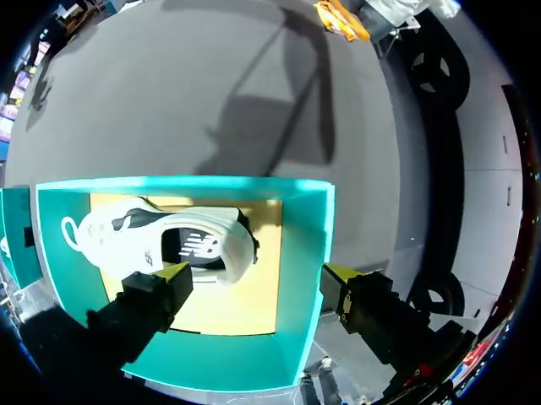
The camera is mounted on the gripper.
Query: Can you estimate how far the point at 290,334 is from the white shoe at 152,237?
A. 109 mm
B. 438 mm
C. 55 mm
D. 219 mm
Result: D. 219 mm
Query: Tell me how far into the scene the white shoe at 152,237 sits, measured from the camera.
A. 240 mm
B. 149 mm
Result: B. 149 mm
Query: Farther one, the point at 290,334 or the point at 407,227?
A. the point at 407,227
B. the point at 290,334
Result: A. the point at 407,227
